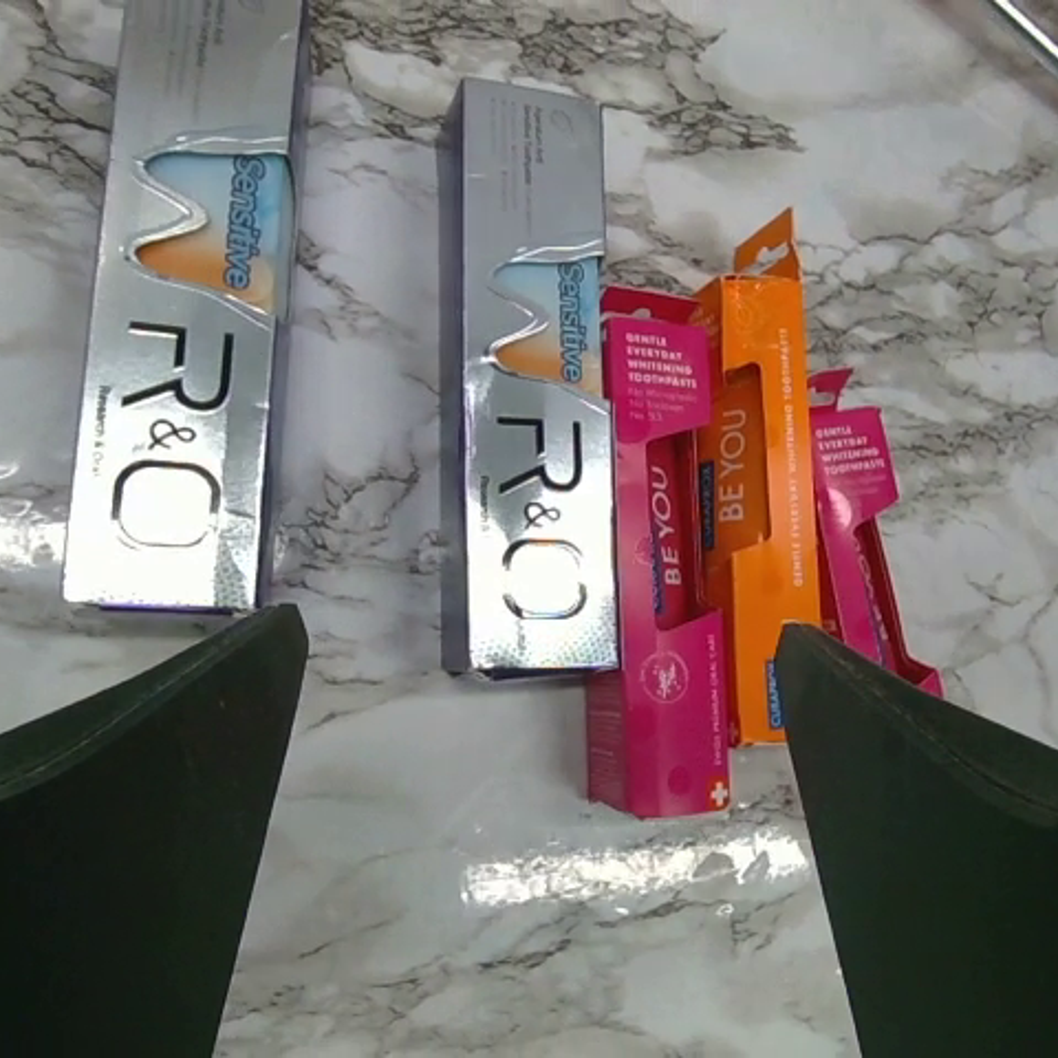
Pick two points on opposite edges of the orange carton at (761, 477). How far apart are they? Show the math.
Actual span ≈ 3.8 cm
Edges: (700, 481), (812, 474)
Span in the image = √((812 − 700)² + (481 − 474)²) = 112 px
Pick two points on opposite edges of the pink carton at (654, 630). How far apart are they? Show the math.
Actual span ≈ 17.2 cm
Edges: (646, 293), (659, 815)
Span in the image = √((659 − 646)² + (815 − 293)²) = 522 px
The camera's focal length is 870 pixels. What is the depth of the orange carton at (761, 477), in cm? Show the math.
Distance from the camera = focal length × actual span ÷ span in the image = 870 × 3.8 ÷ 112 = 29.5 cm
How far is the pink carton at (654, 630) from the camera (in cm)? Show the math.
Distance from the camera = focal length × actual span ÷ span in the image = 870 × 17.2 ÷ 522 = 28.7 cm
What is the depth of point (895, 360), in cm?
36.0
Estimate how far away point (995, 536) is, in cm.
36.4
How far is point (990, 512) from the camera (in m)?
0.365
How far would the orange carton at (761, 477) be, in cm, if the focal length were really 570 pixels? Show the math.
Distance from the camera = focal length × actual span ÷ span in the image = 570 × 3.8 ÷ 112 = 19.3 cm
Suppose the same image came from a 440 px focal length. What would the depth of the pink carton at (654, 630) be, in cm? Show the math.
Distance from the camera = focal length × actual span ÷ span in the image = 440 × 17.2 ÷ 522 = 14.5 cm
